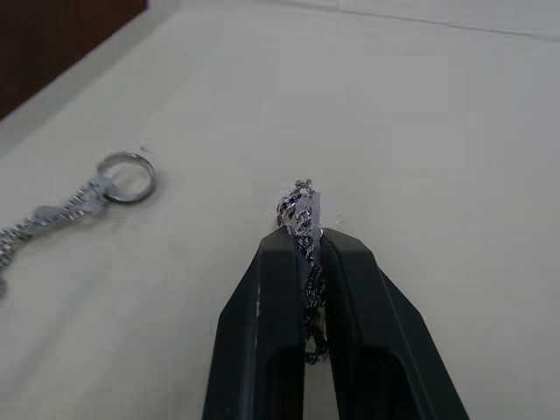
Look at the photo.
Which is nearer to the camera, would you say: pixel (70, 362) or pixel (170, 248)?
Answer:
pixel (70, 362)
which is deeper pixel (49, 202) or pixel (256, 265)
Answer:
pixel (49, 202)
Find the depth of pixel (19, 353). Measure in meters.
Answer:
0.097
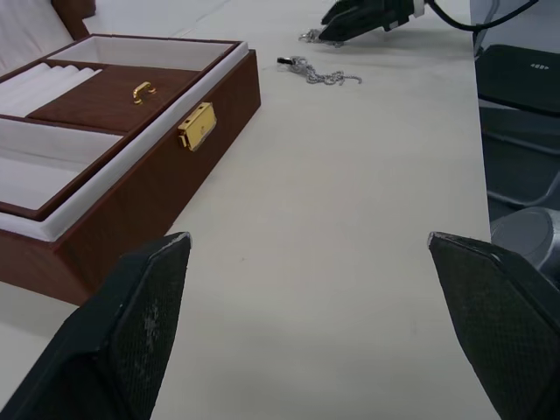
Which is nearer to the camera, would you say: pixel (71, 147) or pixel (482, 333)?
Answer:
pixel (482, 333)
which is deeper pixel (543, 364) or pixel (233, 45)
Answer:
pixel (233, 45)
Find the depth of pixel (128, 395). Measure in meters.
Answer:
0.060
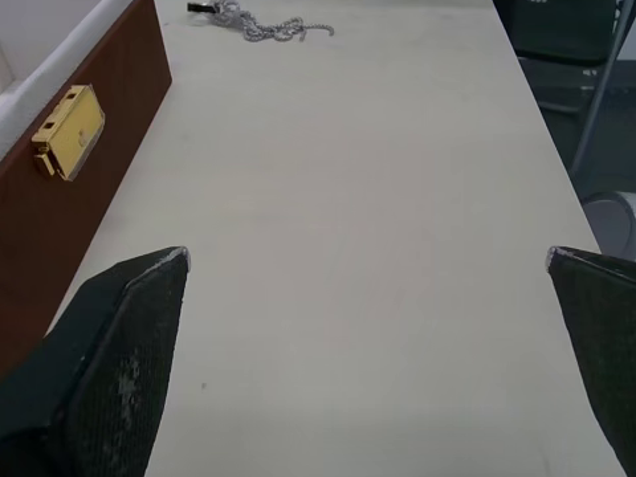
Which is nearer to the camera, would you say: pixel (425, 150) or pixel (13, 219)?
Answer:
pixel (13, 219)
which is deeper pixel (431, 203) or pixel (517, 74)
Answer:
pixel (517, 74)
Find the depth of pixel (80, 256). Measure in meters.
Answer:
0.184
